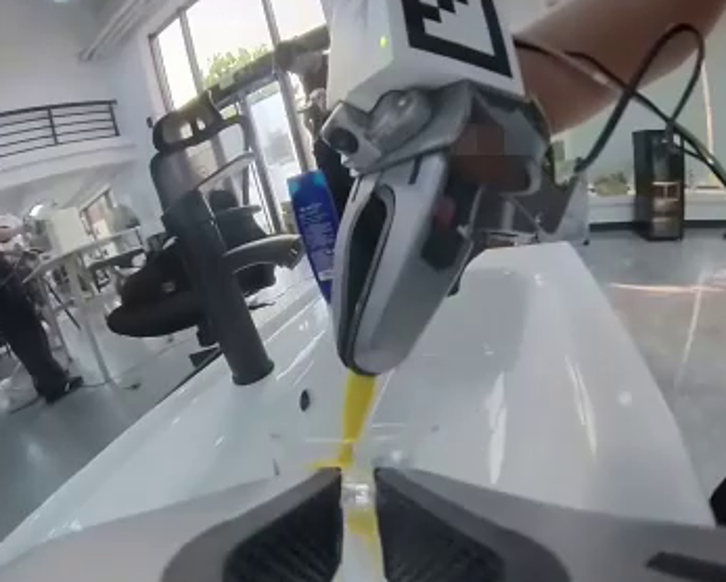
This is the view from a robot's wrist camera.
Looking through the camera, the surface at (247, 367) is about 0.290 metres away.
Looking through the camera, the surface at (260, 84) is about 3.838 metres away.
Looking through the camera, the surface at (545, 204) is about 0.161 metres away.
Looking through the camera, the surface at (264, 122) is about 4.078 metres away.
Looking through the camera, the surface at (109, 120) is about 4.323 metres away.
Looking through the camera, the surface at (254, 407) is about 0.260 metres away.
